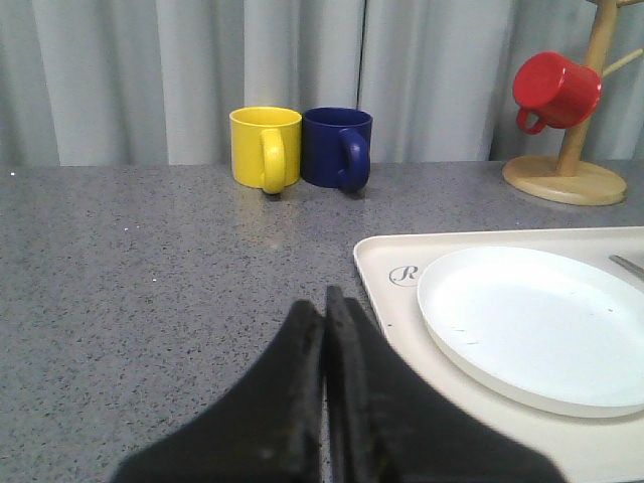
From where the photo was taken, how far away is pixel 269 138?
569 mm

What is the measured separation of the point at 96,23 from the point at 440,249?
48.0 centimetres

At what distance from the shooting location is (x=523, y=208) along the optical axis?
590 millimetres

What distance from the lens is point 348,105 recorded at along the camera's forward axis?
673 mm

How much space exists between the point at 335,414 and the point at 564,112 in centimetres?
55.7

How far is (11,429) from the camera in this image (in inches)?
11.26

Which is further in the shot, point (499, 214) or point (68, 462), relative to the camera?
point (499, 214)

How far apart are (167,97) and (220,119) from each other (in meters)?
0.075

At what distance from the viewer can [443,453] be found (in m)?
0.061

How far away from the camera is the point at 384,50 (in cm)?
64.0

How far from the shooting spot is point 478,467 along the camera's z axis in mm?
58

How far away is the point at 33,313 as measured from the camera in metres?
0.381

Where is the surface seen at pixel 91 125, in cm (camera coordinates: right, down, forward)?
(-29.9, -12.1, 64.2)

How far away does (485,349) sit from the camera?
360mm

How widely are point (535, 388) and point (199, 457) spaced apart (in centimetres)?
31.9

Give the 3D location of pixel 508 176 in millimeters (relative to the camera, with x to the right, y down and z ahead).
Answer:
(248, -57, 663)

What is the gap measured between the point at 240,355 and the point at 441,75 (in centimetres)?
49.1

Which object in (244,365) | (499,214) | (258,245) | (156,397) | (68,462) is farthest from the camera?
(499,214)

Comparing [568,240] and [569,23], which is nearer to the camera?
[568,240]

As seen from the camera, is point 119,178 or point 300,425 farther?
point 119,178

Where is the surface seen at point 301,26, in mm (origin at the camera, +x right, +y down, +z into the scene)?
(-28, -250, 645)

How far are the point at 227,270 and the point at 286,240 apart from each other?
0.075 meters

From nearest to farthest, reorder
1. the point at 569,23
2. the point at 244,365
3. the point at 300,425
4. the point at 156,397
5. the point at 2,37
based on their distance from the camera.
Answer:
1. the point at 300,425
2. the point at 156,397
3. the point at 244,365
4. the point at 2,37
5. the point at 569,23
